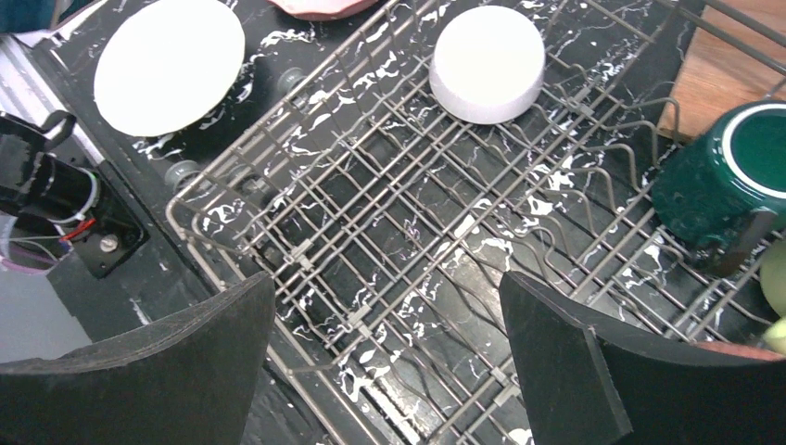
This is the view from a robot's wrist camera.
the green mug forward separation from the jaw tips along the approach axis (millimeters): 109
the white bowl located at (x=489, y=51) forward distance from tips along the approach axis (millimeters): 257
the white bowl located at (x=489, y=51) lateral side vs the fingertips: right
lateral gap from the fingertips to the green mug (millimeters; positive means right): 223
